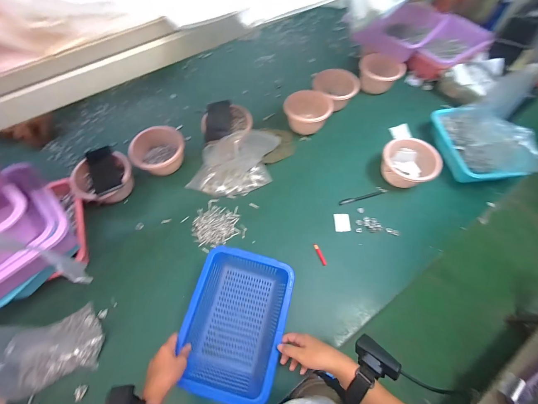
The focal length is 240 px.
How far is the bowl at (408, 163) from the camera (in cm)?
72.7
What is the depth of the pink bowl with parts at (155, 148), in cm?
75.8
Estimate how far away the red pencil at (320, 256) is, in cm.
64.7
